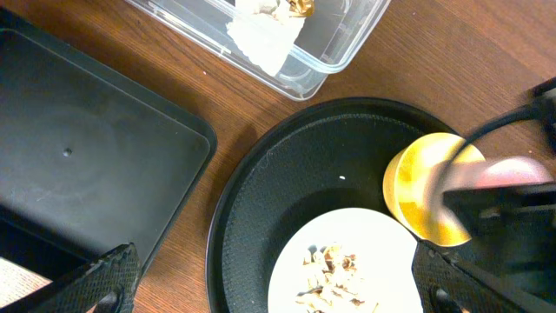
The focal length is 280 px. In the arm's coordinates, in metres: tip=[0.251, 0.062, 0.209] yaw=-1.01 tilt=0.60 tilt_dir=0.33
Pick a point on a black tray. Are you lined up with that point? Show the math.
Black tray: pixel (309, 172)
Spot straight below the gripper: (245, 213)
Gap right in the image ≈ 0.073 m
Gap up in the image ≈ 0.046 m
Image right, in the arm's axes = (cos(yaw), sin(yaw)) = (cos(-1.01), sin(-1.01)) = (0.532, -0.847)
Image up, in the arm's axes = (-sin(yaw), cos(yaw)) = (0.847, 0.532)
Move = gap right × image right + gap up × image up = 0.073 × (0.532, -0.847) + 0.046 × (0.847, 0.532) = (0.078, -0.037) m
New position = tip + move = (0.251, 0.062) + (0.078, -0.037) = (0.329, 0.025) m
Length of the move = √(0.078² + (-0.037)²) = 0.086 m
Lined up (within 0.02 m)? 0.086 ≥ 0.02, so no
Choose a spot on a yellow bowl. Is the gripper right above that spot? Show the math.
Yellow bowl: pixel (429, 151)
Spot straight below the gripper: (245, 213)
Gap right in the image ≈ 0.198 m
Gap up in the image ≈ 0.069 m
Image right, in the arm's axes = (cos(yaw), sin(yaw)) = (cos(-1.01), sin(-1.01)) = (0.532, -0.847)
Image up, in the arm's axes = (-sin(yaw), cos(yaw)) = (0.847, 0.532)
Move = gap right × image right + gap up × image up = 0.198 × (0.532, -0.847) + 0.069 × (0.847, 0.532) = (0.164, -0.131) m
New position = tip + move = (0.251, 0.062) + (0.164, -0.131) = (0.415, -0.069) m
Length of the move = √(0.164² + (-0.131)²) = 0.210 m
Lined up (within 0.02 m)? 0.210 ≥ 0.02, so no
